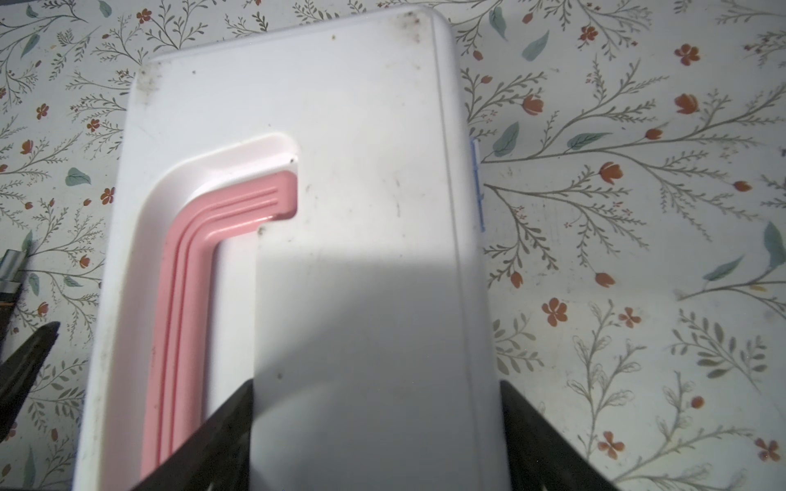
How far to the side of the end effector does the pink handle near (227, 212) lie? Answer: Left by 2.1 inches.
how far till the fingertips are even with the pink handle near (227, 212) Answer: Around 1.3 inches.
Work out whether, in its camera frame, the gripper shifts up or down to point straight at the pink handle near (227, 212). Answer: Up.
